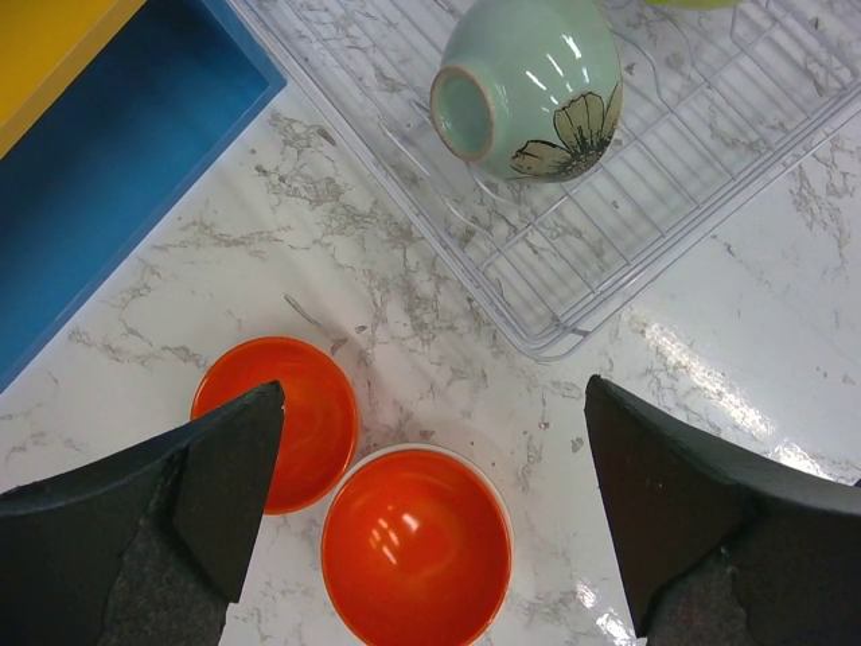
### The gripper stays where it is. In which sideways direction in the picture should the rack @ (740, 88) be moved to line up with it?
left

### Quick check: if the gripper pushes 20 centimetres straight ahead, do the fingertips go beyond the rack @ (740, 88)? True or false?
false

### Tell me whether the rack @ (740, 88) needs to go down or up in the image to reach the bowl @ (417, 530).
down

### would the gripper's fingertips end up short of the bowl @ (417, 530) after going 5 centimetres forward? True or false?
false

